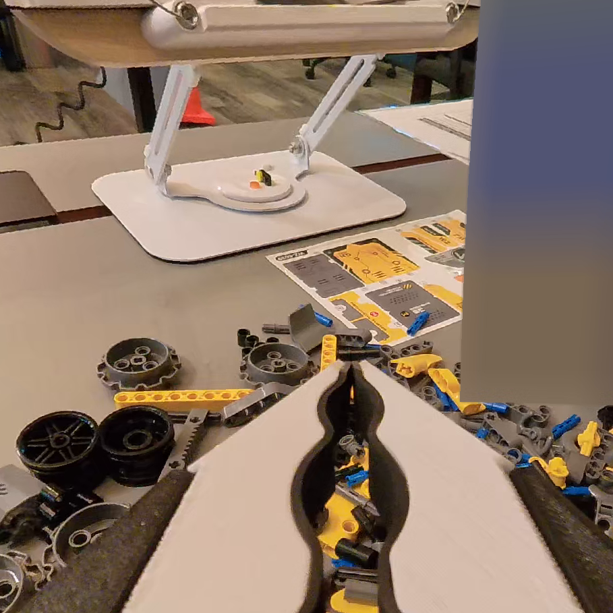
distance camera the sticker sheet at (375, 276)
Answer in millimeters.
393 mm.
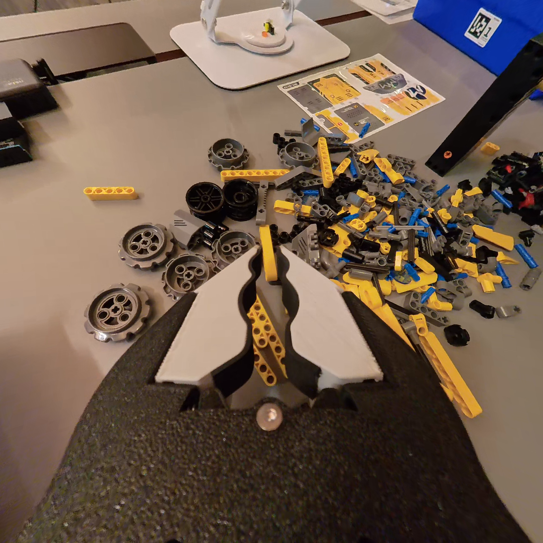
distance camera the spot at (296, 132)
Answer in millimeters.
250 mm.
